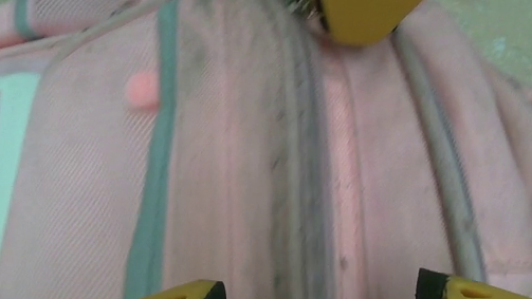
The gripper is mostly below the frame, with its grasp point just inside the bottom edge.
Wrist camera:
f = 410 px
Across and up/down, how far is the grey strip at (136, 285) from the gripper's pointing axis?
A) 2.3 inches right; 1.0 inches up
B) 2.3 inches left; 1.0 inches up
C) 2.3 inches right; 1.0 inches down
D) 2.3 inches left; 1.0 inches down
D) 2.3 inches left; 1.0 inches down
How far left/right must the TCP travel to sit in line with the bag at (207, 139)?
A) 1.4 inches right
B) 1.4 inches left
B) 1.4 inches left
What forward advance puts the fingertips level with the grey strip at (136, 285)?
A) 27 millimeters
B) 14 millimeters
A) 27 millimeters
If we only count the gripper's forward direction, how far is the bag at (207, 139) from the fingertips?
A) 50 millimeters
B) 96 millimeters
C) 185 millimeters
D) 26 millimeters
A) 50 millimeters
